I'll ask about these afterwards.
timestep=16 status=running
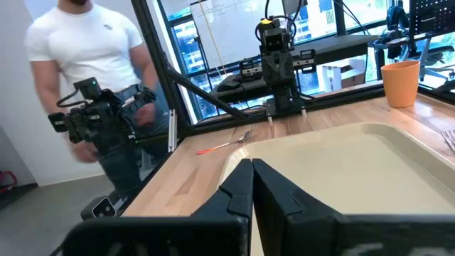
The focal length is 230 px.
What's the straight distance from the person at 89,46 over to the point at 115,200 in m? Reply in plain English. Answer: In the real scene, the person at 89,46 and the point at 115,200 are separated by 0.645 metres, point to point.
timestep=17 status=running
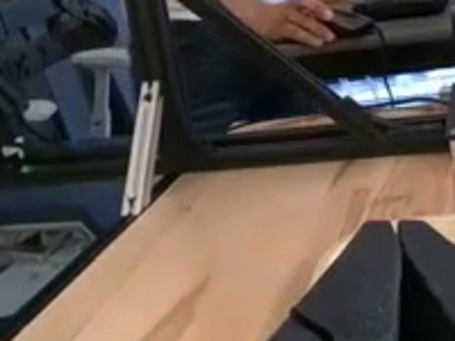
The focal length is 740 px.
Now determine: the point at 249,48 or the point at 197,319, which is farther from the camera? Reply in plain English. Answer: As for the point at 249,48 and the point at 197,319, the farther away is the point at 249,48.
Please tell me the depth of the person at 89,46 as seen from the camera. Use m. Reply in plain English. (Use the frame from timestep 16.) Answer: The picture puts the person at 89,46 at a depth of 0.836 metres.
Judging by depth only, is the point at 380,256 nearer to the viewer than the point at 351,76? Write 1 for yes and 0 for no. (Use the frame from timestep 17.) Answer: 1
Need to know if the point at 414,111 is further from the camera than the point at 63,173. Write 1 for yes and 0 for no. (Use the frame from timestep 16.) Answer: 0
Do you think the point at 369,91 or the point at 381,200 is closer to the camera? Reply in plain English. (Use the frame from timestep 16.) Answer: Comparing the point at 369,91 and the point at 381,200, the smaller distance from the camera belongs to the point at 381,200.
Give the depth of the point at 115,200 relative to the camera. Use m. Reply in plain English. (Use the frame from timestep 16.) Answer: The distance from the camera to the point at 115,200 is 0.468 metres.
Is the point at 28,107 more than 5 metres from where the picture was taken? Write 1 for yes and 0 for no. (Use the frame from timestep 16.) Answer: 0
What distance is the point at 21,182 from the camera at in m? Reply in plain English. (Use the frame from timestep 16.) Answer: The picture puts the point at 21,182 at a depth of 2.833 metres.
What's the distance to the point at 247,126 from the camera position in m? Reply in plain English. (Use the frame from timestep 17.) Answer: The point at 247,126 is at a depth of 0.868 metres.
